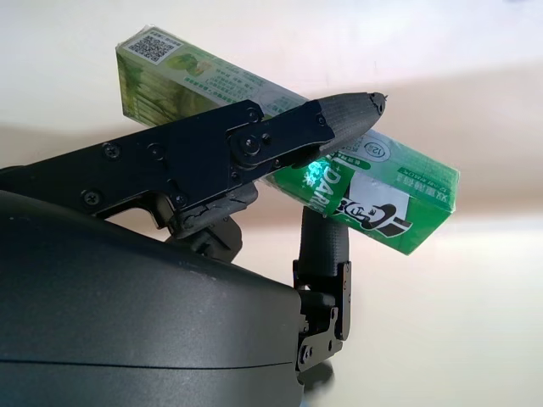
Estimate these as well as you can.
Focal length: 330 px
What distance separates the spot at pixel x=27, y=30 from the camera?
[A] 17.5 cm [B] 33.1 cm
[B] 33.1 cm
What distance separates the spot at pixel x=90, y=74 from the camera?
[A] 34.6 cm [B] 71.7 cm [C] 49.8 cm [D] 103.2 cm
[A] 34.6 cm
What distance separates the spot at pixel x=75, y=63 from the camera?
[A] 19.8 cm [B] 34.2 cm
[B] 34.2 cm
